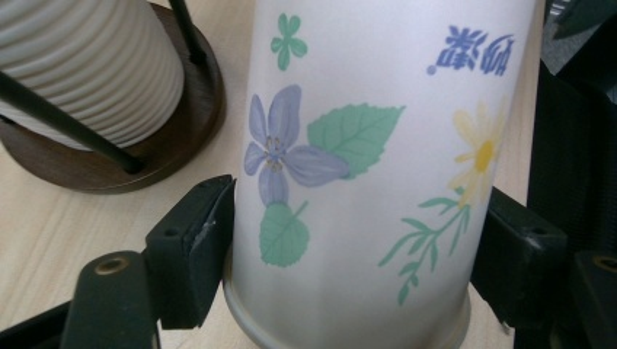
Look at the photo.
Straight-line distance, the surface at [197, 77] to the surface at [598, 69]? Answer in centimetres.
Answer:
Around 39.3 cm, point to point.
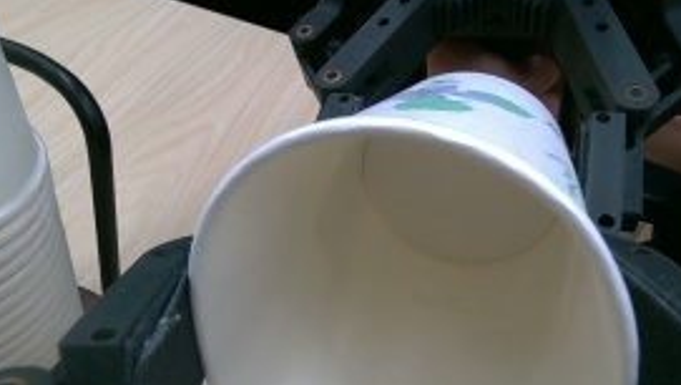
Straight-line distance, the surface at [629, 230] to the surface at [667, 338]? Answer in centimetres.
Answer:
Around 5.2 cm, point to point.
